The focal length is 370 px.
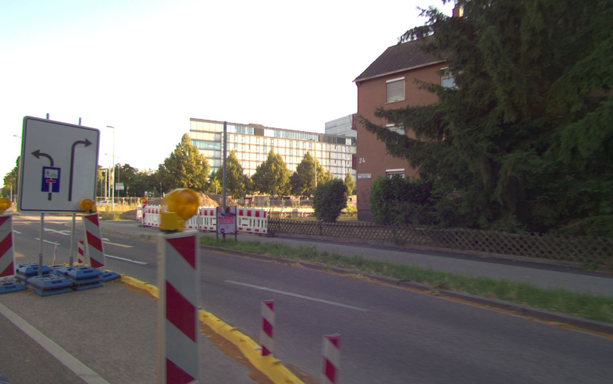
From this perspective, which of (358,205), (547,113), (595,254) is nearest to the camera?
(595,254)

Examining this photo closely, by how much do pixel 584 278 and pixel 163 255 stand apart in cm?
996

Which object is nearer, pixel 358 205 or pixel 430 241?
pixel 430 241

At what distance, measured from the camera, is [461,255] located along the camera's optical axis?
9.91 metres

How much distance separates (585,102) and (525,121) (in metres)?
1.82

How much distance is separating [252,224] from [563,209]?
1091 centimetres

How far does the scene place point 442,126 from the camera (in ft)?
42.2

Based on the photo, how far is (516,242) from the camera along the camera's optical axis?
920 cm

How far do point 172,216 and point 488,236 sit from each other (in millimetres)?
13406

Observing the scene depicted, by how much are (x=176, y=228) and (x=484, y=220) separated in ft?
42.3

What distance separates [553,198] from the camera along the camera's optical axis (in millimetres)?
10158

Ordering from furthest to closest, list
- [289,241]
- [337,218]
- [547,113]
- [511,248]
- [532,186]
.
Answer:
[337,218] → [289,241] → [547,113] → [532,186] → [511,248]

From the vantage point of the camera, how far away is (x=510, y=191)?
388 inches

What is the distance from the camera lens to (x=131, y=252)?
1144 cm

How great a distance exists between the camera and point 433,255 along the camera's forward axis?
10.0 meters

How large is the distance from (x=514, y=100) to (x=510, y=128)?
3.91 ft

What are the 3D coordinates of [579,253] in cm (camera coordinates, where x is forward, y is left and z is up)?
(820, -579, -127)

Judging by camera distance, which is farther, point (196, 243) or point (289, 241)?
point (289, 241)

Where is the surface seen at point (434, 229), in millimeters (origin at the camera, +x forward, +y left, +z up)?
(10615, -3562, -1015)

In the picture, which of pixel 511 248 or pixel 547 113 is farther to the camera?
pixel 547 113

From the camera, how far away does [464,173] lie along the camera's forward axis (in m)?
11.9

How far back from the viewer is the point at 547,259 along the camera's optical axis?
29.5 ft

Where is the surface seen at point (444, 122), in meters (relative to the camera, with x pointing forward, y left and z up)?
(12.64, -4.57, 2.25)
